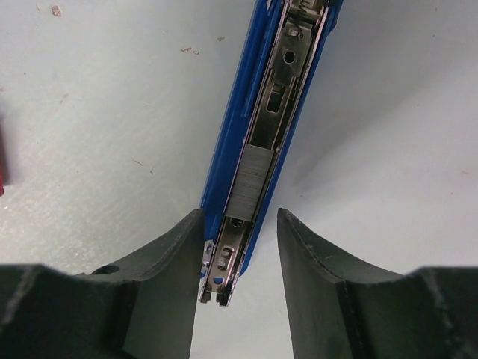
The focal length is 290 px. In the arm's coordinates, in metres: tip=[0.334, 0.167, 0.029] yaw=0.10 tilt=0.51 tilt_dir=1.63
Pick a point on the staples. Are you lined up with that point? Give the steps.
Staples: at (250, 183)
Going straight down, the gripper lands at: (240, 214)
Gap right in the image ≈ 0.004 m
Gap up in the image ≈ 0.022 m
Image right, in the arm's axes = (cos(yaw), sin(yaw)) = (cos(0.10), sin(0.10)) = (0.995, 0.100)
Image up, in the arm's axes = (-sin(yaw), cos(yaw)) = (-0.100, 0.995)
Move = gap right · image right + gap up · image up = 0.004 · (0.995, 0.100) + 0.022 · (-0.100, 0.995) = (0.002, 0.022) m
New position = tip + move = (0.334, 0.167) + (0.002, 0.022) = (0.336, 0.189) m
Length of the move = √(0.002² + 0.022²) = 0.022 m
Lined up (within 0.02 m)? 0.022 ≥ 0.02, so no
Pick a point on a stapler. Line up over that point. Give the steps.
Stapler: at (233, 127)
Going straight down, the gripper lands at: (240, 214)
Gap right in the image ≈ -0.002 m
Gap up in the image ≈ 0.046 m
Image right, in the arm's axes = (cos(yaw), sin(yaw)) = (cos(0.10), sin(0.10)) = (0.995, 0.100)
Image up, in the arm's axes = (-sin(yaw), cos(yaw)) = (-0.100, 0.995)
Move = gap right · image right + gap up · image up = -0.002 · (0.995, 0.100) + 0.046 · (-0.100, 0.995) = (-0.007, 0.046) m
New position = tip + move = (0.334, 0.167) + (-0.007, 0.046) = (0.327, 0.213) m
Length of the move = √((-0.007)² + 0.046²) = 0.047 m
Lined up to begin with (within 0.02 m)? 0.047 ≥ 0.02, so no
